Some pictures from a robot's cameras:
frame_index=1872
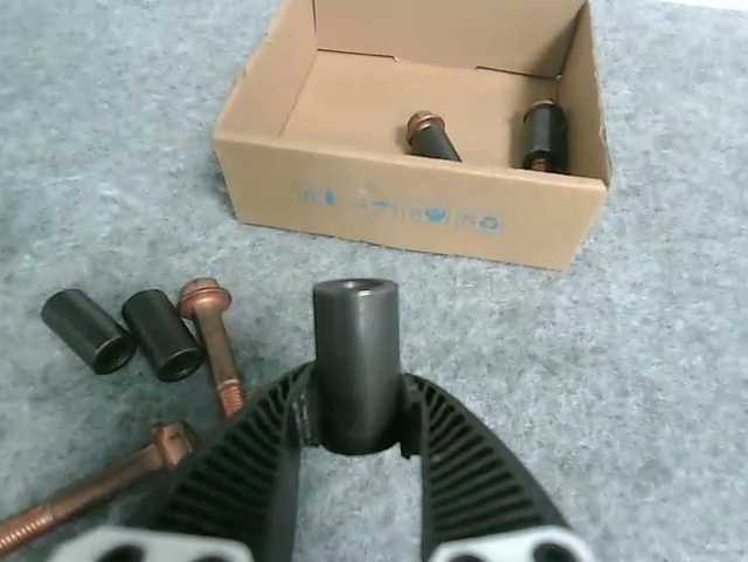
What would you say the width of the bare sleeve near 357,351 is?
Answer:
0.7 inches
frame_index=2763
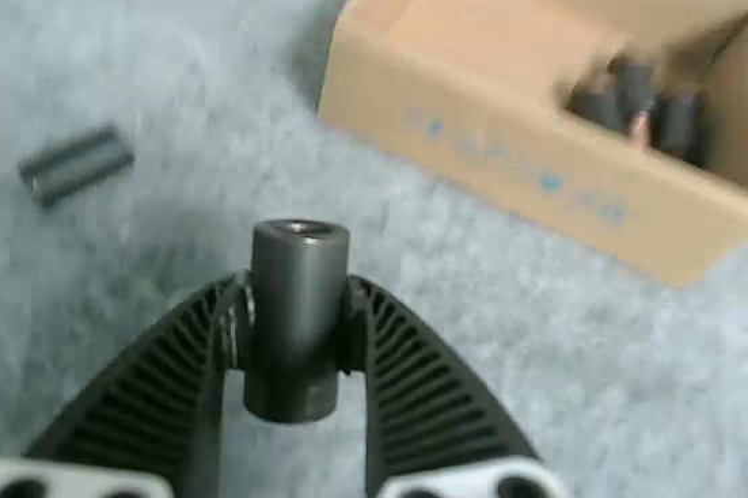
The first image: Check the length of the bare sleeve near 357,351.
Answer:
1.5 inches
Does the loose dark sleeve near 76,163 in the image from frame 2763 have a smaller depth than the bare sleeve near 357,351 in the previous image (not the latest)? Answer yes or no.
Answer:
no
